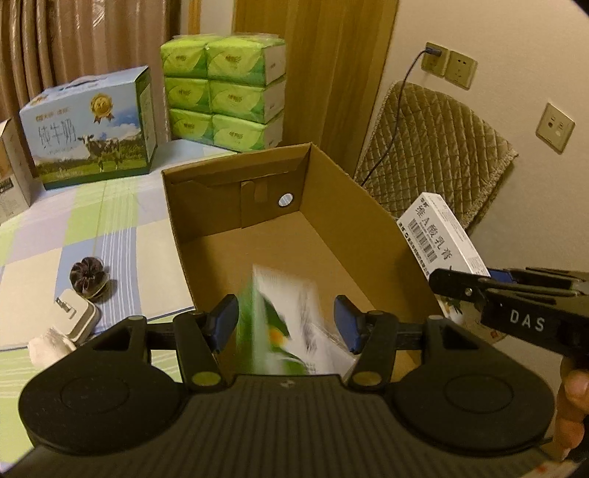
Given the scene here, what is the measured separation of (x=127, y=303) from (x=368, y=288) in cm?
31.7

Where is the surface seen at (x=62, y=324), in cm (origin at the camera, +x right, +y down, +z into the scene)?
(-27.2, 11.0, 23.4)

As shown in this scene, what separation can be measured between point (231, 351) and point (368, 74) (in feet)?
2.718

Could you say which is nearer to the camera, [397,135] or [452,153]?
[452,153]

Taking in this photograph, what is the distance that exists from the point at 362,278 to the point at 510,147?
48.3 centimetres

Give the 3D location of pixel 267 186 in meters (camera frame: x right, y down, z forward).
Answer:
(-0.028, -0.067, 0.386)

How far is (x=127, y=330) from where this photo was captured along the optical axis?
8.0cm

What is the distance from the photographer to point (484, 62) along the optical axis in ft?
1.442

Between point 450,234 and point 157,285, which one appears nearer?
point 450,234

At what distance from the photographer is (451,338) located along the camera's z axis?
3.08 inches

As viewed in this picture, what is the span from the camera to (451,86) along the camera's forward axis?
21.89 inches

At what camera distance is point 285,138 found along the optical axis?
74.6cm

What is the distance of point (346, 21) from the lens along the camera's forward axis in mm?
562

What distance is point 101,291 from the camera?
298mm

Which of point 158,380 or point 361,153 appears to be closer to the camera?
point 158,380

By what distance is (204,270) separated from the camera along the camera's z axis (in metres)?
0.354

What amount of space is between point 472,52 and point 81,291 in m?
0.921

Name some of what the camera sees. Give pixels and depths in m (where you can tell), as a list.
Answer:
- open brown cardboard box (331,235): 0.396 m
- white wad (49,343)
- white plug adapter (76,316): 0.247 m
- green-and-white spray carton (284,324)
- dark round ornament (88,276): 0.282 m
